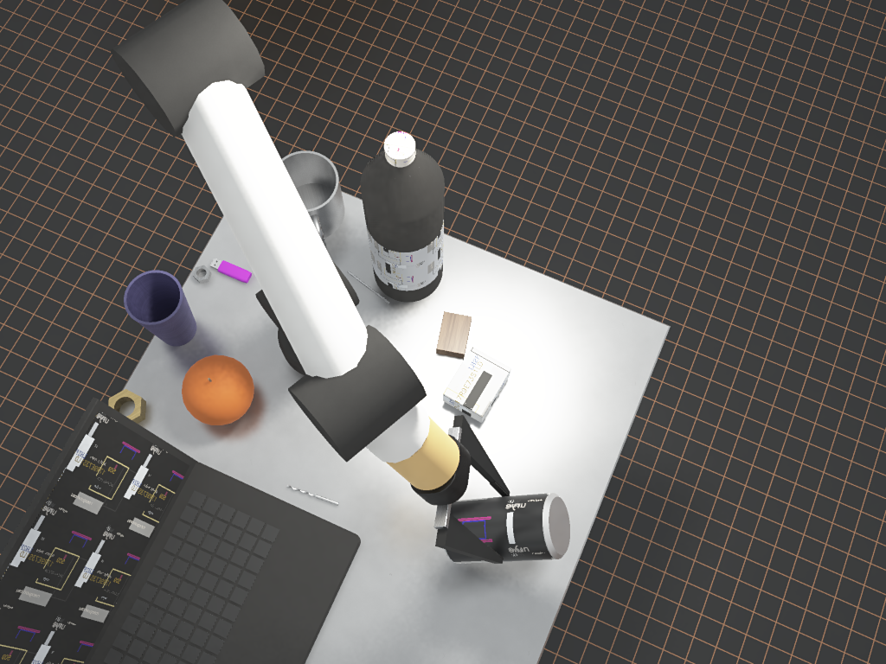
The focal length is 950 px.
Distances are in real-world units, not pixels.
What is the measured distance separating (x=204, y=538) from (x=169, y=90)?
22.84 inches

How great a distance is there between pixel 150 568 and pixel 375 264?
43.3 cm

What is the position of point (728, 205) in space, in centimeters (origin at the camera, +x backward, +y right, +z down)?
(-196.3, 59.3, -26.3)

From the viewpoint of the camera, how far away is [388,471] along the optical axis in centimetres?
112.3

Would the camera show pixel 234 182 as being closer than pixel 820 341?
Yes

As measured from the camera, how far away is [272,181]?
717 mm

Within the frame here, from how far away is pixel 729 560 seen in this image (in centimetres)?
172.9

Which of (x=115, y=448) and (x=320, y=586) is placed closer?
(x=115, y=448)

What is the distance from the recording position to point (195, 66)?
0.685m

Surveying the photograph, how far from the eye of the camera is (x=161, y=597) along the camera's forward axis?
1062 mm

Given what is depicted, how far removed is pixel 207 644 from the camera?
104.6 cm

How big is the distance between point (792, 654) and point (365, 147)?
50.48 inches

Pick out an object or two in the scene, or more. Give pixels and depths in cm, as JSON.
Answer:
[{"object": "bottle", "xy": [404, 219], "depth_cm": 97.0}, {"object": "block", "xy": [453, 335], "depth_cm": 116.0}]

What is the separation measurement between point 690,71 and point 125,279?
1278 mm

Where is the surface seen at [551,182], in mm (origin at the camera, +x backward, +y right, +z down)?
(-1977, 227, -311)

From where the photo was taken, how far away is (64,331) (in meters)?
1.862

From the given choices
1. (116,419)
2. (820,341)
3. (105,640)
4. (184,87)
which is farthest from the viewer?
(820,341)

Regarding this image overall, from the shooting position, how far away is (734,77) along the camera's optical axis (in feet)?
6.771
